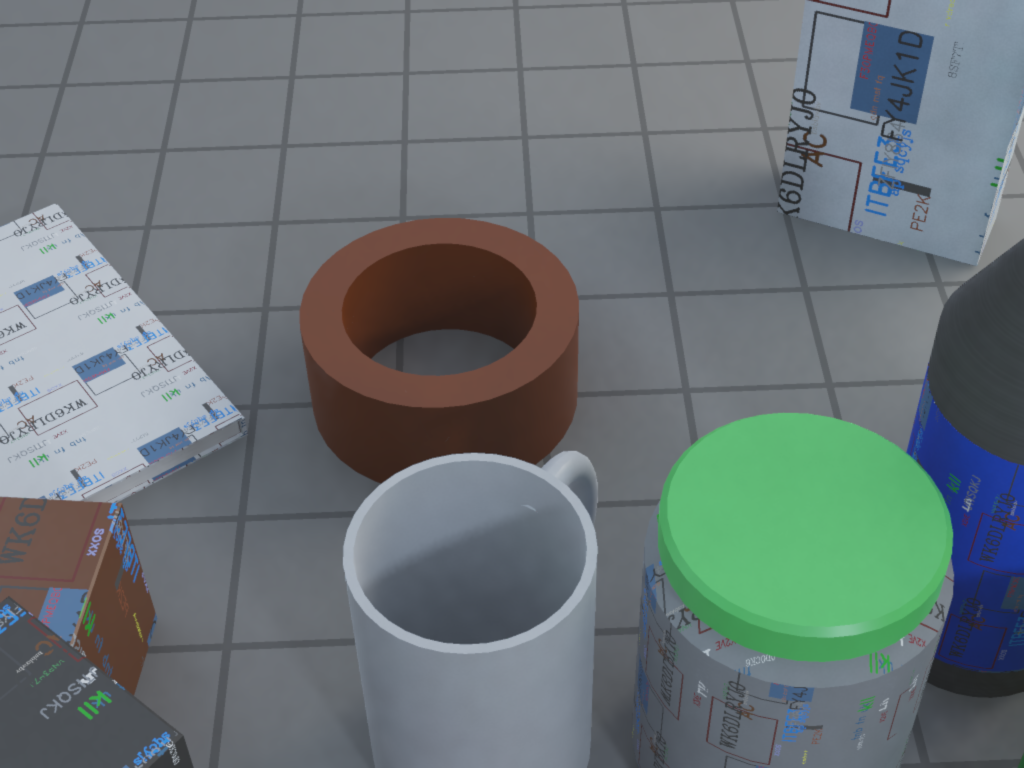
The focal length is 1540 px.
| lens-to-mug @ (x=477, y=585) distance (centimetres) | 51.1 |
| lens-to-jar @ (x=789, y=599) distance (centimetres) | 40.7 |
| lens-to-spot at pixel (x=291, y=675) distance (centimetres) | 53.7 |
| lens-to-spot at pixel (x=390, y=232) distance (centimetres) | 63.0 |
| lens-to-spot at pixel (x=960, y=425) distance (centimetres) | 45.2 |
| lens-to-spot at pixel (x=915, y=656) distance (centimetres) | 41.8 |
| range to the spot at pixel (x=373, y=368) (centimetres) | 57.4 |
